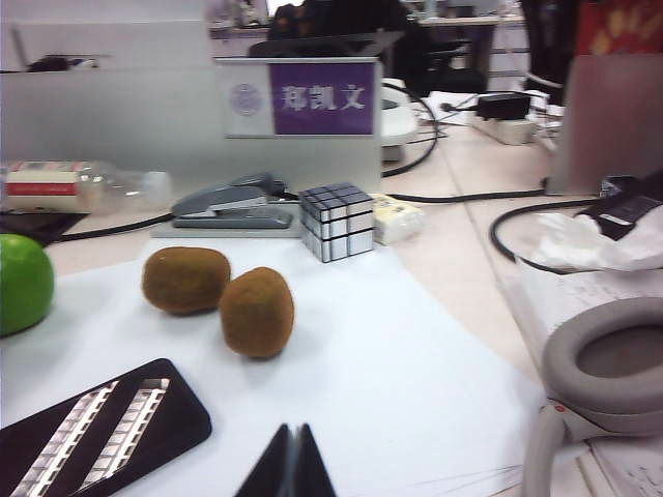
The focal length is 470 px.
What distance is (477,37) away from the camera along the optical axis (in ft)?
11.667

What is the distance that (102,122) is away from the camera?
58.2cm

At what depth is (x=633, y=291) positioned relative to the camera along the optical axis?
389 millimetres

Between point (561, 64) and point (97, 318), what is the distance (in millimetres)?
675

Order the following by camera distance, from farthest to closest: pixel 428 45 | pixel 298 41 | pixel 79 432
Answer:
pixel 428 45
pixel 298 41
pixel 79 432

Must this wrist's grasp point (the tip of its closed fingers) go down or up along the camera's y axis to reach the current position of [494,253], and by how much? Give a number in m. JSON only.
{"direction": "up", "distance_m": 0.031}

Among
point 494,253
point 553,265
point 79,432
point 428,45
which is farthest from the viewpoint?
point 428,45

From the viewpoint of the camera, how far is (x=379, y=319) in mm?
378

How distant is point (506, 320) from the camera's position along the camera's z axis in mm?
370

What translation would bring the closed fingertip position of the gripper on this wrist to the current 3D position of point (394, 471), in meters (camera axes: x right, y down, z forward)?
(0.040, 0.086, 0.163)

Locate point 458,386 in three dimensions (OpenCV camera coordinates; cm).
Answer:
(7.9, 9.2, 31.1)

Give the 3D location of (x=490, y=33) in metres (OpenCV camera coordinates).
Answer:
(1.134, -1.583, 3.510)

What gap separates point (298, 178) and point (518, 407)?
1.271ft

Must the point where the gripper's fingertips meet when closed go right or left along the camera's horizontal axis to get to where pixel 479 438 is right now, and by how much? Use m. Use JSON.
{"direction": "right", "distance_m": 0.091}

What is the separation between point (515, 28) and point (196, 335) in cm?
373.6

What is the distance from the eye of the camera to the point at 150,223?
1.798ft

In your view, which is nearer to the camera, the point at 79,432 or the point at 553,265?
the point at 79,432

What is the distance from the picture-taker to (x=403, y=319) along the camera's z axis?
377 mm

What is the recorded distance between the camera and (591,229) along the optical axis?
0.434m

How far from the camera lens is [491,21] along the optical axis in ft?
11.408

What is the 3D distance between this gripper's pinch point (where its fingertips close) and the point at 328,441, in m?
0.197

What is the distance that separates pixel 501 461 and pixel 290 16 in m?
2.947

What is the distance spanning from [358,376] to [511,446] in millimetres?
103

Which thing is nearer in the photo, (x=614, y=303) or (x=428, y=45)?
(x=614, y=303)

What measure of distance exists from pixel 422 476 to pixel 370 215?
0.258 metres

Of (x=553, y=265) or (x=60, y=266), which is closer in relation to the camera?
(x=553, y=265)

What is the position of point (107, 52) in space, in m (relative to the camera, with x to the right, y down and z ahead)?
(-0.330, -0.279, 0.678)
